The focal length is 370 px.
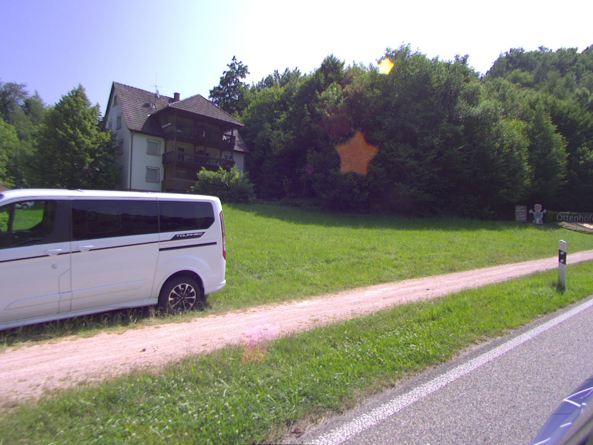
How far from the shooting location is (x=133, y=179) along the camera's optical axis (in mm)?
36821

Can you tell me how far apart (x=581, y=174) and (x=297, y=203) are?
35021 mm

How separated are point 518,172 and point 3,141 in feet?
198

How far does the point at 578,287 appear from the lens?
306 inches

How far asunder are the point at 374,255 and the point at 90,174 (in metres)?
31.1

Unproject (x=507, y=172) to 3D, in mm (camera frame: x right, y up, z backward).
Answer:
(19321, 4419, -34528)

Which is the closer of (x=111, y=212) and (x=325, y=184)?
(x=111, y=212)

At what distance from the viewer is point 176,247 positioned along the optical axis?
589 cm

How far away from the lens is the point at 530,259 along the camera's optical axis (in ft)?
47.4

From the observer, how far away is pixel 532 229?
29.6 meters

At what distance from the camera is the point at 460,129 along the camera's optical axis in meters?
31.6

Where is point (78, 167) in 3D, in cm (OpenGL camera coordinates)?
(-2004, 491, -3295)

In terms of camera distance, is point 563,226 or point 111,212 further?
point 563,226

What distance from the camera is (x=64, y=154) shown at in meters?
33.4

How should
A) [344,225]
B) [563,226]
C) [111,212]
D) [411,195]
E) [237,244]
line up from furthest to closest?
1. [563,226]
2. [411,195]
3. [344,225]
4. [237,244]
5. [111,212]

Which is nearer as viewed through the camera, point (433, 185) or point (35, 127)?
point (433, 185)

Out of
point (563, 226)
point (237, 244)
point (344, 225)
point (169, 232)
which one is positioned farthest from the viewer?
point (563, 226)

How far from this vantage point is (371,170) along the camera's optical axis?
3102 cm

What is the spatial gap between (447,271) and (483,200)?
33.7 metres

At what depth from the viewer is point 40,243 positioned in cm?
478

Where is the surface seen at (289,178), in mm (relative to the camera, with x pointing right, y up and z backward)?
(-822, 4777, -41747)

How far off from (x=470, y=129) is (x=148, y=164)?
31.6 meters

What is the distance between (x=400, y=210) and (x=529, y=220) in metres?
13.1
